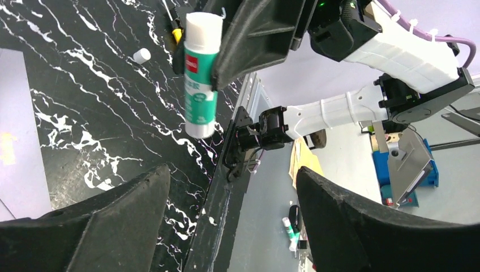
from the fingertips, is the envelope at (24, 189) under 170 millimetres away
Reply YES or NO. NO.
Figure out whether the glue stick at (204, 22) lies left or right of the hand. I'm going with left.
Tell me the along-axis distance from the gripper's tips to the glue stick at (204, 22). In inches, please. 1.3 inches along the approach axis.
